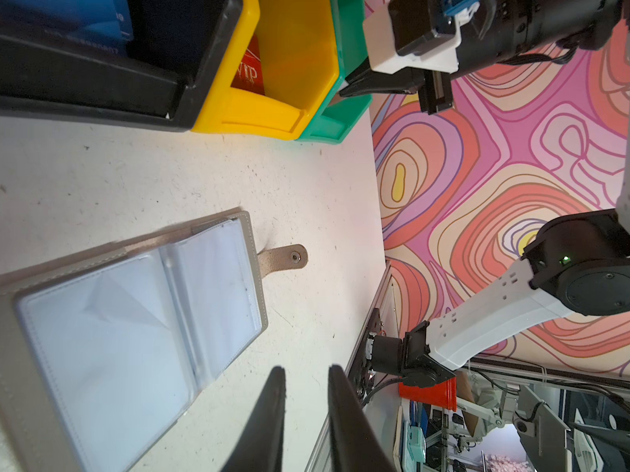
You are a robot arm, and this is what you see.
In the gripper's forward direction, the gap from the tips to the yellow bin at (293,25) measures 20.9 centimetres.
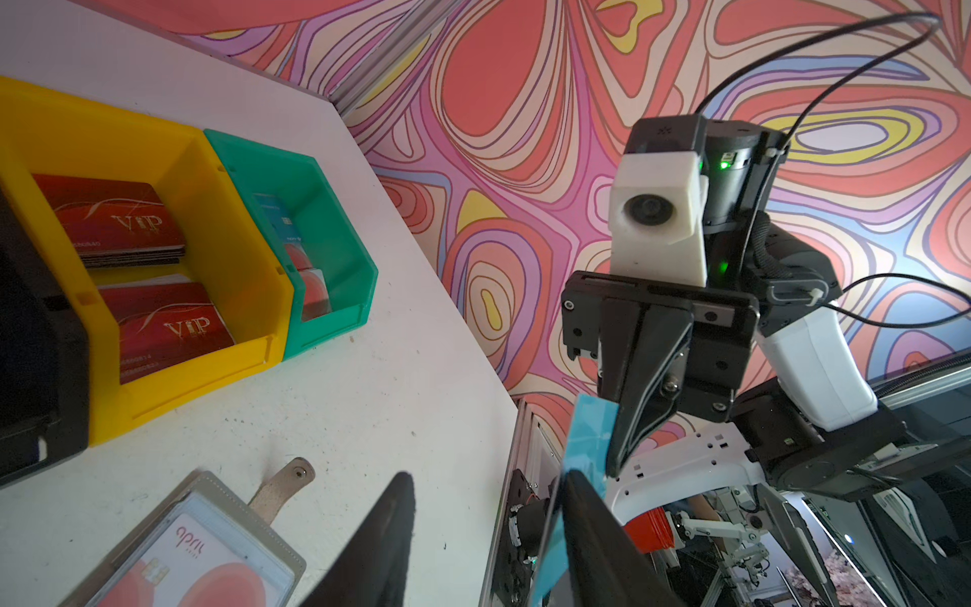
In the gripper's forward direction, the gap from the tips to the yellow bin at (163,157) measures 22.1 centimetres.
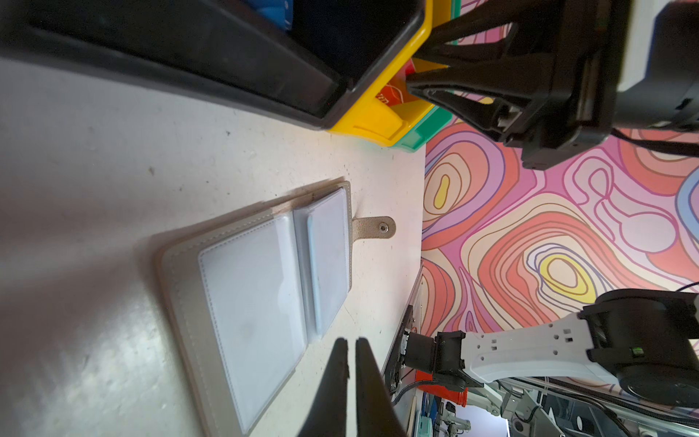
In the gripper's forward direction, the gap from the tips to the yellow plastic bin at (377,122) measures 12.4 centimetres.
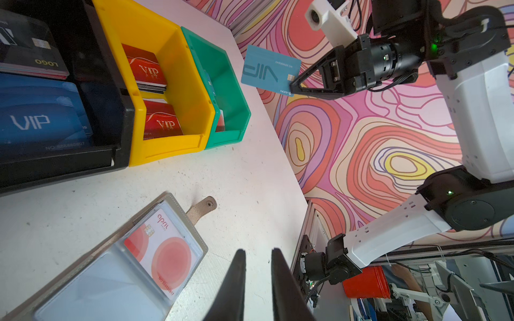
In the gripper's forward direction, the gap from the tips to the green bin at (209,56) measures 35.4 centimetres.
